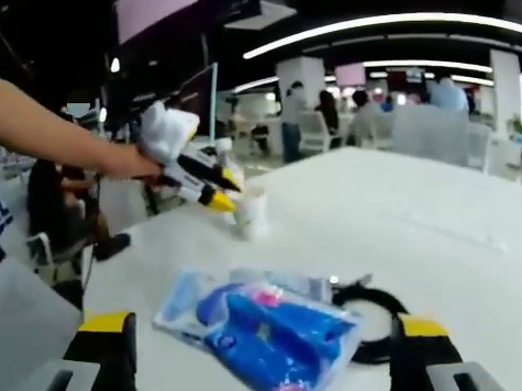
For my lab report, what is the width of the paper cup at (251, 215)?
5.7 centimeters

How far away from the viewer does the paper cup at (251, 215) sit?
40.3 centimeters

